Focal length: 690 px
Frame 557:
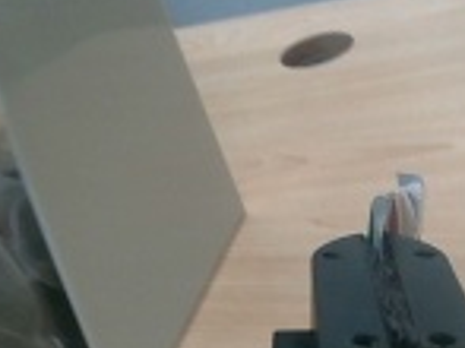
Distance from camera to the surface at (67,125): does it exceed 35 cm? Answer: No.
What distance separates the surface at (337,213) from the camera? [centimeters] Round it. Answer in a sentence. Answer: I'd say 30 cm.
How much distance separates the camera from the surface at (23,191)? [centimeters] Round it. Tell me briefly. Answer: Approximately 21 cm.
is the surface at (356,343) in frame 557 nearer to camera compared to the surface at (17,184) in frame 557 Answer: Yes.
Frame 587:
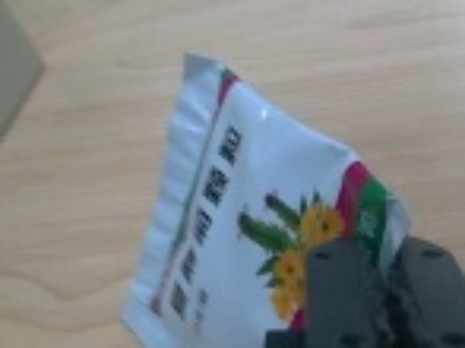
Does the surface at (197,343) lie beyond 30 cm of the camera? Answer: No.
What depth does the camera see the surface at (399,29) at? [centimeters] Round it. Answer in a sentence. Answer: The surface at (399,29) sits about 23 cm away.
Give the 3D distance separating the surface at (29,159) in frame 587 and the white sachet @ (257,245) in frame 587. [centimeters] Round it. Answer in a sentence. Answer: It comes to 14 cm.
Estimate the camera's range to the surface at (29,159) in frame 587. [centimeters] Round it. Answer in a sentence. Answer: The depth is 25 cm.
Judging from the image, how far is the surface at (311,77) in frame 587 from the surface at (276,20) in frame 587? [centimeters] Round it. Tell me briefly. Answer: About 4 cm, straight-line.
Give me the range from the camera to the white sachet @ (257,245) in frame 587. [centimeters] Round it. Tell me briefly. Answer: Somewhere near 13 cm.
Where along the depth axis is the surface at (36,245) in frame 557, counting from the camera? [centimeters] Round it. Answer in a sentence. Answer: I'd say 22 cm.
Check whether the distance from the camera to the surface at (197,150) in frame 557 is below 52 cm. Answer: Yes.
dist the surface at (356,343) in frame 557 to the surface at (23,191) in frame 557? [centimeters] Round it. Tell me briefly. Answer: Roughly 16 cm.
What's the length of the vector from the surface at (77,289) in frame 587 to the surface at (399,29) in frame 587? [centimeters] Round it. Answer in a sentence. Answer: The distance is about 13 cm.
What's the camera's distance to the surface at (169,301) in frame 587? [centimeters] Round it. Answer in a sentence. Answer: The surface at (169,301) in frame 587 sits about 17 cm away.
